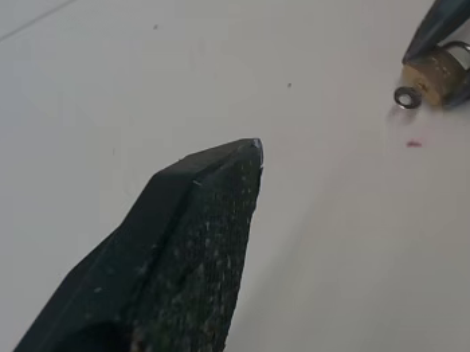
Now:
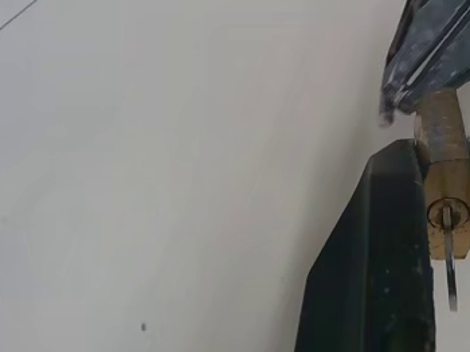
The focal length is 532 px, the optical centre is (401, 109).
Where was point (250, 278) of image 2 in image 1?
[365, 71]
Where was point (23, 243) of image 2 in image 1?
[217, 25]
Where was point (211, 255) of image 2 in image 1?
[340, 54]
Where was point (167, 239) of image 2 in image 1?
[311, 39]
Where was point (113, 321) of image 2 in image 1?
[263, 75]
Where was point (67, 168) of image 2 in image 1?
out of view
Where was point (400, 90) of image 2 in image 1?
moved
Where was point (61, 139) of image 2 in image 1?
out of view
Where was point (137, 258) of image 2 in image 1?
[288, 45]
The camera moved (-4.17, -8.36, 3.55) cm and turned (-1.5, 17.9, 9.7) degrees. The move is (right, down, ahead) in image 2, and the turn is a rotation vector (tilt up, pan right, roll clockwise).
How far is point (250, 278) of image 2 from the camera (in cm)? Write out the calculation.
Same point in image 1: (365, 71)
Lens distortion: small
Corrected for the turn = (365, 71) rotated by (1.5, -17.9, -9.7) degrees = (181, 76)
Disparity in y = 76 - 278 = -202 px
Pixels from centre = 76 - 109 = -33 px
Depth = (focal length * move down - pixels from centre * move ahead) / disparity = (532 * (-8.36) - (-33) * 3.55) / (-202) = (-4447.52 - (-117.15)) / (-202) = -4330.37 / (-202) = 21.4 cm
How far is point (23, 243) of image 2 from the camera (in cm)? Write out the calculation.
Same point in image 1: (217, 25)
Lens distortion: too large to triangulate
Depth: about 21.4 cm
